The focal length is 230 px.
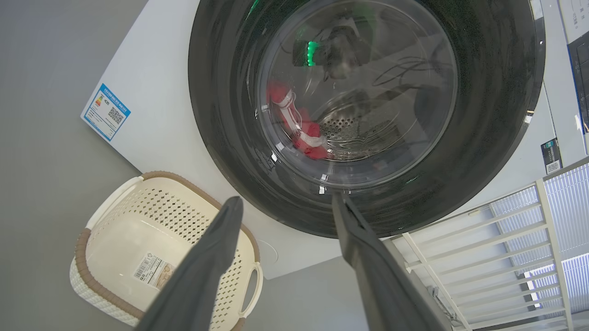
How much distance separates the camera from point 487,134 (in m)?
0.298

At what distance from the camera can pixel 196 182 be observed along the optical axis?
462 mm

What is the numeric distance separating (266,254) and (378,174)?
33.4 cm

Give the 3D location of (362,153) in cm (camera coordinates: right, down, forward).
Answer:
(13.4, -1.3, 43.4)

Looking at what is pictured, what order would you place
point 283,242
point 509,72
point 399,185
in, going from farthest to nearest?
point 283,242 > point 399,185 > point 509,72

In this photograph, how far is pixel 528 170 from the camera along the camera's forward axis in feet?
1.119

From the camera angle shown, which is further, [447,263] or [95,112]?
[447,263]

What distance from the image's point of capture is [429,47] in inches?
12.16

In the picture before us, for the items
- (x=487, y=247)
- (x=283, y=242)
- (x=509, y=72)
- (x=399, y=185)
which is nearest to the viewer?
(x=509, y=72)

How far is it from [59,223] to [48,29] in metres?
0.456

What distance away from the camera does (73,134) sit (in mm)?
431

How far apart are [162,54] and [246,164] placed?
212 millimetres

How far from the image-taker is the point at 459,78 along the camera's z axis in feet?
1.003

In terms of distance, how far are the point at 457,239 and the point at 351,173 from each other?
1.359 m

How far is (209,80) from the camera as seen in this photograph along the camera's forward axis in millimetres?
313

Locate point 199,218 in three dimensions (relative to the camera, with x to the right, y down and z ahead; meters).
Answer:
(-0.195, 0.121, 0.470)

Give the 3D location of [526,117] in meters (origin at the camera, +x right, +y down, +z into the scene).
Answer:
(0.299, -0.055, 0.273)

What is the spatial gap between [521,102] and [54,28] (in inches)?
35.37

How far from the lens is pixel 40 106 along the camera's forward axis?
40.2cm

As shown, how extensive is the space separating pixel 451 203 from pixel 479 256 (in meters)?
1.452

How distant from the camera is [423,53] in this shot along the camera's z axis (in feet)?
1.049

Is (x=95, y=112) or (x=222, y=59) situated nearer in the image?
(x=222, y=59)

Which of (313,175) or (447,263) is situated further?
(447,263)
